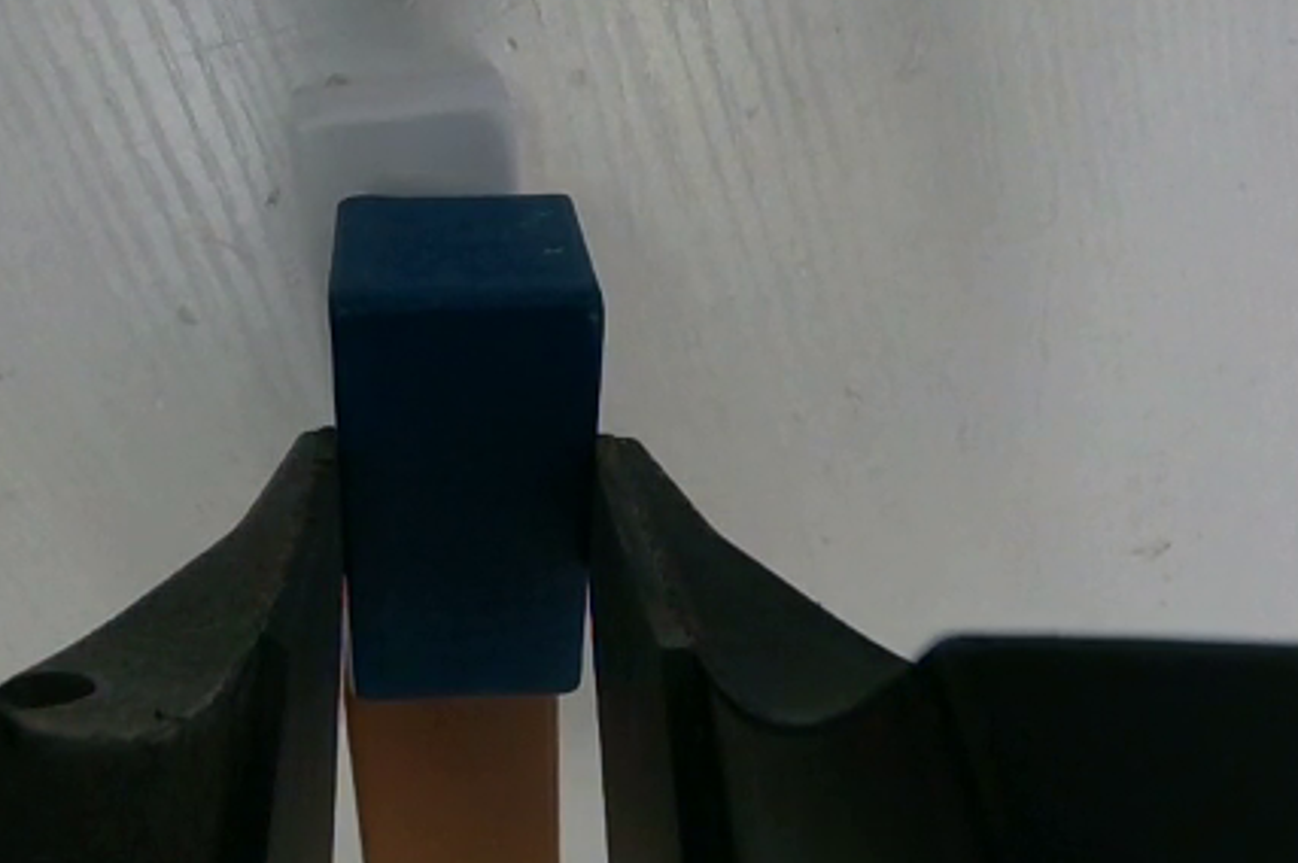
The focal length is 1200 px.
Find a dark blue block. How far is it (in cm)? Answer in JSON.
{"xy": [463, 305], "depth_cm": 12.8}
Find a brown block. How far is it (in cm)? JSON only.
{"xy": [451, 770], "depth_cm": 15.4}
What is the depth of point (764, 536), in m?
0.208
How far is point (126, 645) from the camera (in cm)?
8.1
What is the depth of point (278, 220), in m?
0.176
